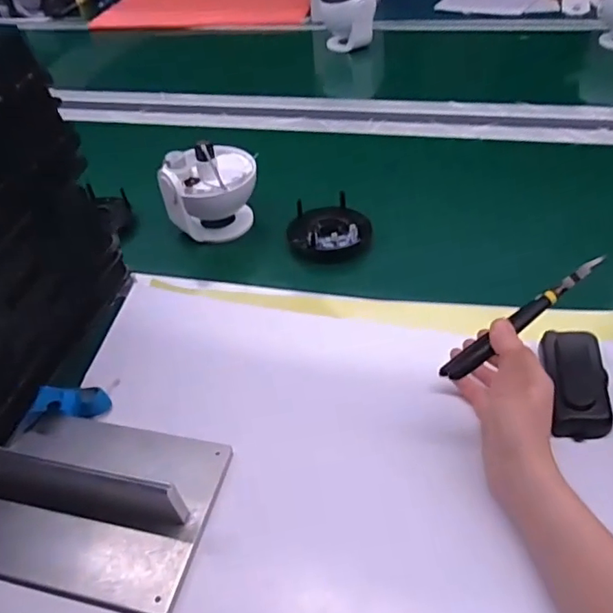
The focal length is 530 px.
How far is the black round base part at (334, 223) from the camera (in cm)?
66.1
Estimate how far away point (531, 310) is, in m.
0.401
